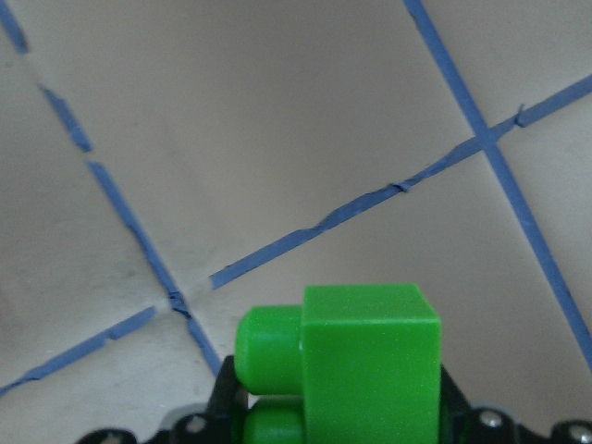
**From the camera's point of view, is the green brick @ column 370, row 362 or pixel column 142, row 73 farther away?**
pixel column 142, row 73

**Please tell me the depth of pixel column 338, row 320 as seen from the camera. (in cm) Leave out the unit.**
12.0

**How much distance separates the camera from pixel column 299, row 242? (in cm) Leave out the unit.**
29.5

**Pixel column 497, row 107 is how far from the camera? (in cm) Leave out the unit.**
27.9

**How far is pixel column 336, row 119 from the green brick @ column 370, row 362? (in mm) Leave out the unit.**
196

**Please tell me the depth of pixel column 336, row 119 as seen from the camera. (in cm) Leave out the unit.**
28.4

